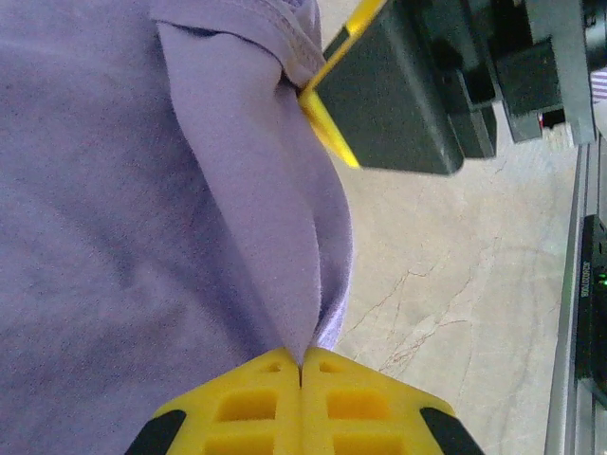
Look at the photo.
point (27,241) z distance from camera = 113 mm.
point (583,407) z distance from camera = 291 mm.
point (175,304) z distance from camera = 134 mm.
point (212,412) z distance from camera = 64 mm.
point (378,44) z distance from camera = 104 mm.
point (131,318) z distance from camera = 124 mm.
